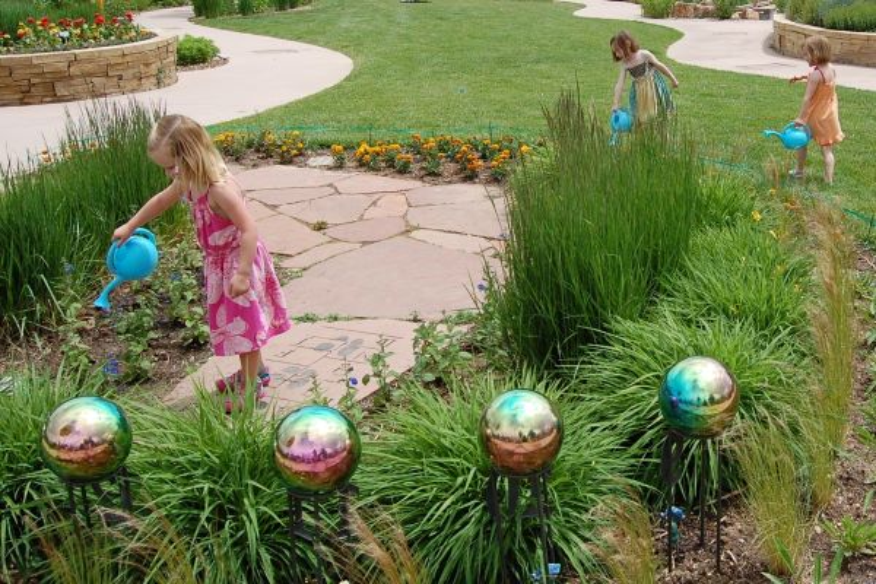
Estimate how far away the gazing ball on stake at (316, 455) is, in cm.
233.2
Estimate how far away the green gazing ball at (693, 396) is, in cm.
252.0
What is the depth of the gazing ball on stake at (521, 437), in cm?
233.0
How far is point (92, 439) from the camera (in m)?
2.44
